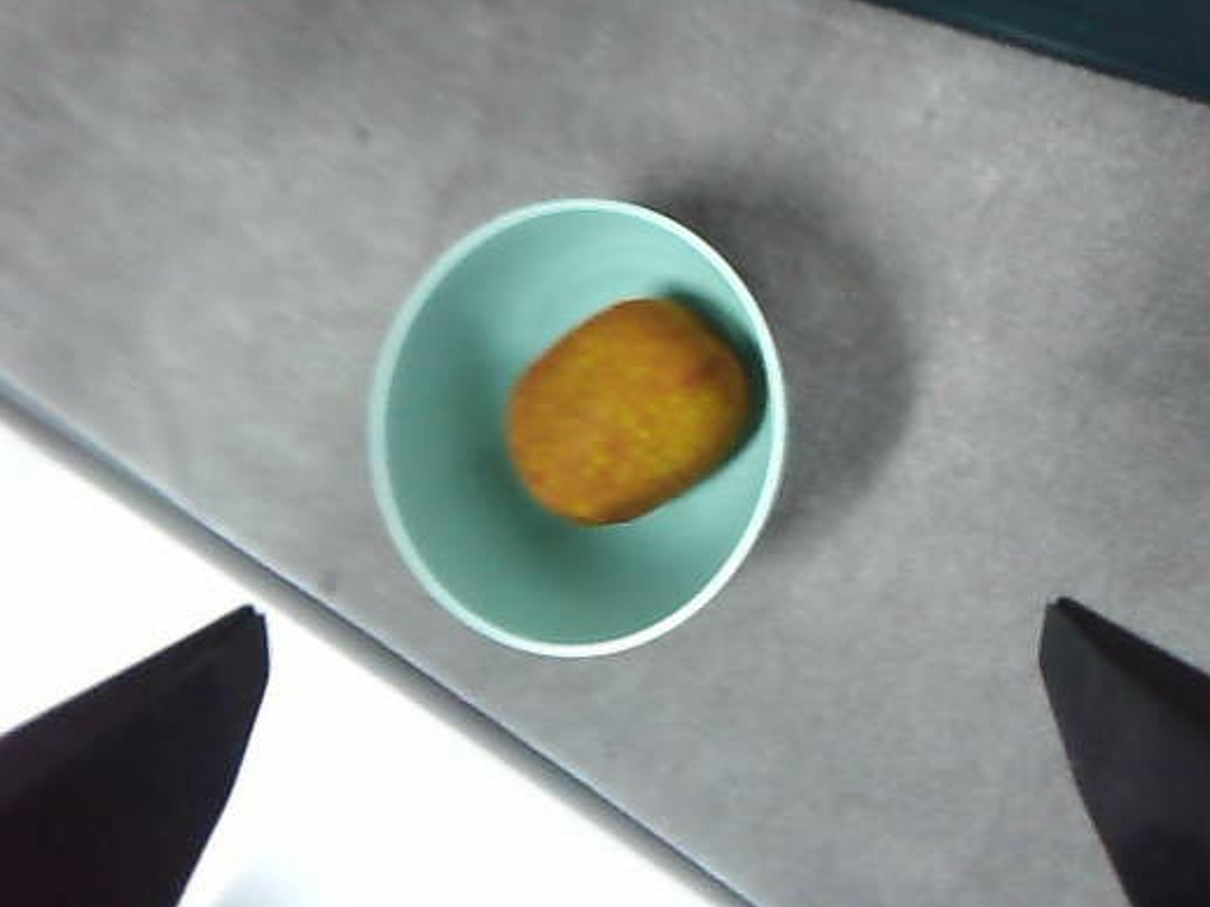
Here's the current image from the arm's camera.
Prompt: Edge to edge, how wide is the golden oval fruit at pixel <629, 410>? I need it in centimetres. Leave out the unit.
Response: 6.8

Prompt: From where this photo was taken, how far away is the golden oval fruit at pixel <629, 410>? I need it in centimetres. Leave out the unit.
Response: 27.9

